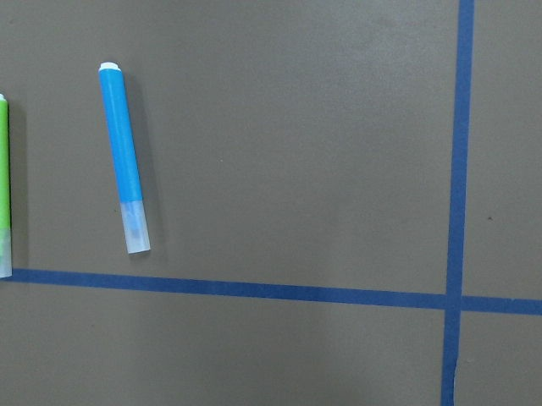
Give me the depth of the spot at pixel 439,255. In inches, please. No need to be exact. 10 inches
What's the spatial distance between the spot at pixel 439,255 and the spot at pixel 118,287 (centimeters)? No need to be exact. 22 centimeters
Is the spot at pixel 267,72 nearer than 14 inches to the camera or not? yes
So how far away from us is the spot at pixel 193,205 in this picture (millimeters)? 275 millimeters
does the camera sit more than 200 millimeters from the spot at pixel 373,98 yes
